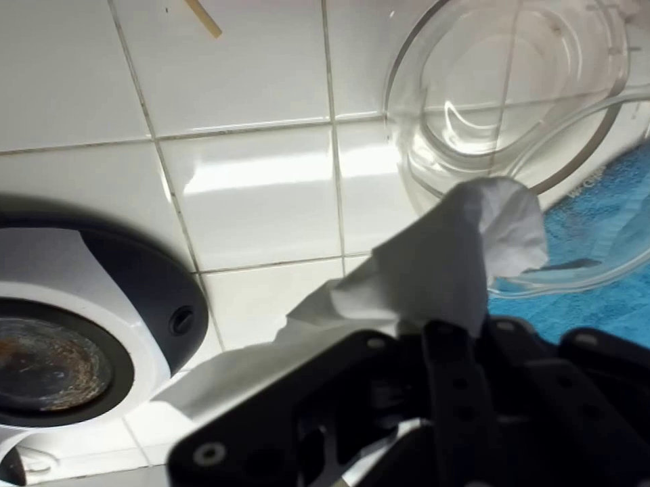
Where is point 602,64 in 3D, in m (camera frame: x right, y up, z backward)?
(0.179, 0.115, -0.309)

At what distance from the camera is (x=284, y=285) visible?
407 millimetres

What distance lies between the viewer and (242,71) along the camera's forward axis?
0.298 m

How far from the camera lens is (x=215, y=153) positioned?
1.082ft

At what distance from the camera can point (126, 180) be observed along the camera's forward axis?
1.106 feet

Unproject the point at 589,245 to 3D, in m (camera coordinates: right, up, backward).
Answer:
(0.214, -0.002, -0.389)

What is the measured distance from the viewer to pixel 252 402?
10.0cm

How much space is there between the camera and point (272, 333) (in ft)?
1.450

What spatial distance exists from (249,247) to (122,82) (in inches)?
5.54

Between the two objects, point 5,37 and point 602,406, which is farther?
point 5,37

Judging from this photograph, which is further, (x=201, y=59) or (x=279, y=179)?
(x=279, y=179)

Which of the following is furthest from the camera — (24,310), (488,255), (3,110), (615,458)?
(24,310)

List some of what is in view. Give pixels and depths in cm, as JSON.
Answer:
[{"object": "white coffee machine", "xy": [44, 264], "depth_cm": 32.2}, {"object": "light-blue cloth", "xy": [632, 314], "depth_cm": 45.5}, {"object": "crumpled white sheet", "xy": [426, 270], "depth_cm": 14.8}]

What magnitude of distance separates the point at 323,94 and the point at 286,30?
43 millimetres

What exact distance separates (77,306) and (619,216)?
39.1cm

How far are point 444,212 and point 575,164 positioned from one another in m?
0.251

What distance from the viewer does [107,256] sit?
1.112ft

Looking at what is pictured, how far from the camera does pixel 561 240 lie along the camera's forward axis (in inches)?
15.21
